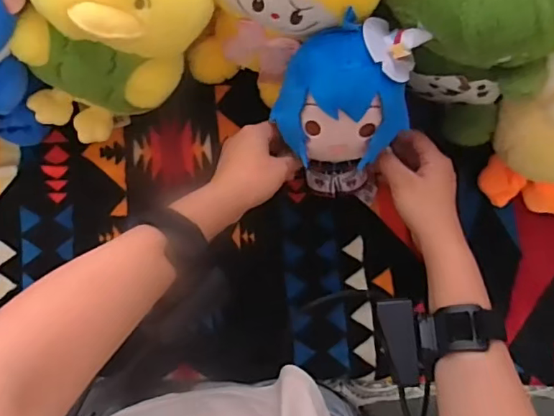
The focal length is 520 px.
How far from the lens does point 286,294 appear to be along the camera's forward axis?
1.684 ft

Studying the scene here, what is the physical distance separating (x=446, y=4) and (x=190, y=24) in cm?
19.6

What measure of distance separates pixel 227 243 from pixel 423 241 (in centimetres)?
18.4

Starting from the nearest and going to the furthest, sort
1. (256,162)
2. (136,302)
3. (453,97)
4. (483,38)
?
(136,302) → (483,38) → (256,162) → (453,97)

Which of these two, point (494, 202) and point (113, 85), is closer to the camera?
point (113, 85)

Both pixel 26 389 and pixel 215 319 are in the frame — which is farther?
pixel 215 319

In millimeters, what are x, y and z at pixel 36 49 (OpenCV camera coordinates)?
(-203, -133, 424)

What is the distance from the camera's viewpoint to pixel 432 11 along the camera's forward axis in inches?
15.82

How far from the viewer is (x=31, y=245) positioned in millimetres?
504

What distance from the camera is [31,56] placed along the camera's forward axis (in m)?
0.429

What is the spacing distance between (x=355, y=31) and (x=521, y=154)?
194mm

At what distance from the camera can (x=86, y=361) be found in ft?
0.960

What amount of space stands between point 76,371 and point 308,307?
0.268m

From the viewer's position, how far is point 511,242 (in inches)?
21.39

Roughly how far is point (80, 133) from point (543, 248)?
1.528ft

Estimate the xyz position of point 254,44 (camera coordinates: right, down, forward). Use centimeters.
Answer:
(-2.2, -14.8, 47.1)

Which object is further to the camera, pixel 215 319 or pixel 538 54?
pixel 215 319

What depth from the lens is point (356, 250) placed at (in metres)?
0.530

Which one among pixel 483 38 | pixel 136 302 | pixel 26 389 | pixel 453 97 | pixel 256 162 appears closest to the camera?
pixel 26 389

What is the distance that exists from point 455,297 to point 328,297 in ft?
0.418

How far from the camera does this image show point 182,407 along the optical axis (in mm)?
422

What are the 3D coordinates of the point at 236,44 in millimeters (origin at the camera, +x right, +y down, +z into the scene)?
(-38, -149, 474)

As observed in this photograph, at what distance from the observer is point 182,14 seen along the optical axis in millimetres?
408
